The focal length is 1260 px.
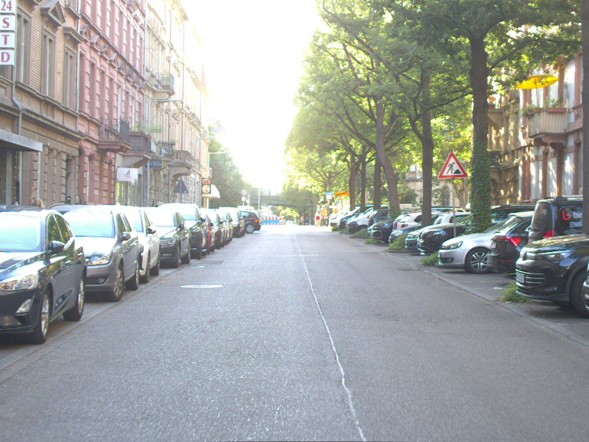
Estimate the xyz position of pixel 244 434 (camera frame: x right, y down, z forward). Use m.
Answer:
(-0.33, 1.41, 8.39)

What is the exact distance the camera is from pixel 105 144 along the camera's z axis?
52.3 m

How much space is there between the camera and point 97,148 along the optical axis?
49980mm

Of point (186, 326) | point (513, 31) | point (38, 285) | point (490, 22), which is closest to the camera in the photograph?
point (38, 285)

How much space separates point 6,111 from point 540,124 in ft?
95.0

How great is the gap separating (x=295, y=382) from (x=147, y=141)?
51209 mm

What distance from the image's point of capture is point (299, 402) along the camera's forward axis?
9637mm

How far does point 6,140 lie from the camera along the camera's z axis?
3236cm

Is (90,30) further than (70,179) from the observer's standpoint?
Yes

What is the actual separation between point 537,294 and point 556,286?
0.56 meters

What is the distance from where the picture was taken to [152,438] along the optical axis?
8231mm

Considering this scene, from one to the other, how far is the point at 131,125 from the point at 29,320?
48.0 meters

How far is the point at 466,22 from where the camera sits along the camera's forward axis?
1218 inches

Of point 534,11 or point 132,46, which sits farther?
point 132,46

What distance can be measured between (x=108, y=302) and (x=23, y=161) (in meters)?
18.1

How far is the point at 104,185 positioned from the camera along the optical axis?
52.6 m

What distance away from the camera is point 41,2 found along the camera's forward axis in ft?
127

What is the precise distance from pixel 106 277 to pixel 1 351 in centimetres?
775

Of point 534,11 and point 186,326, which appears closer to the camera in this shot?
point 186,326

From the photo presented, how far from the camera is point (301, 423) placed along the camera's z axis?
8771 millimetres

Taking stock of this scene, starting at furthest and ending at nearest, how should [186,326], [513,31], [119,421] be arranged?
[513,31], [186,326], [119,421]

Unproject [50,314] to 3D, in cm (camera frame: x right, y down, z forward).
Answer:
(-258, 98, 1338)

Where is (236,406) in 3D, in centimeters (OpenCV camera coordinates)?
(-43, 138, 946)
